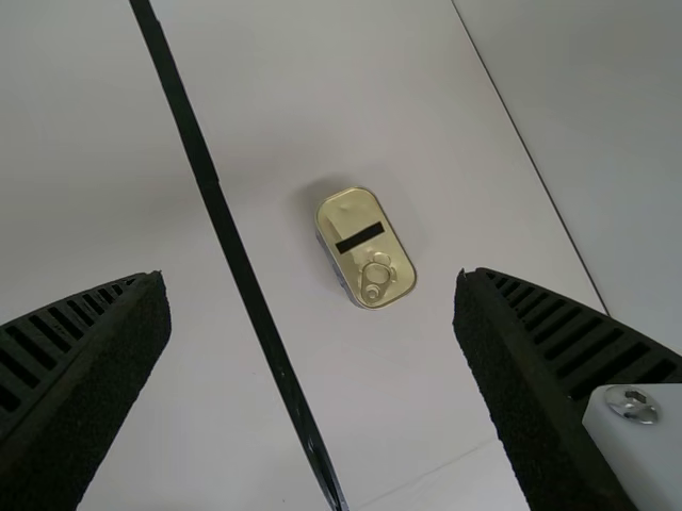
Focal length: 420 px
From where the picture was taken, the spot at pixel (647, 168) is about 13 inches away.
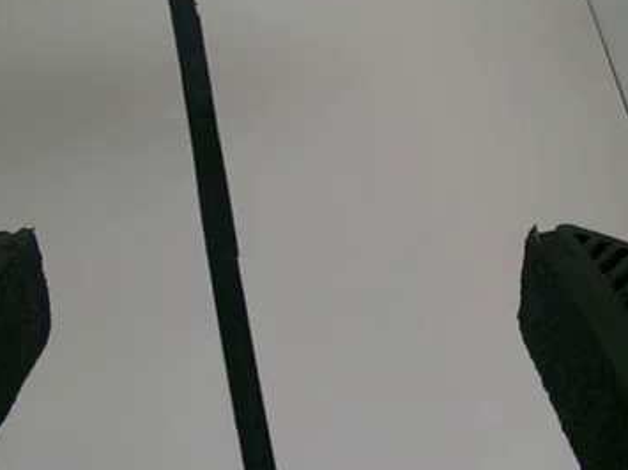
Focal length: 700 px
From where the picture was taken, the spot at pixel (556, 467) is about 17 inches away.
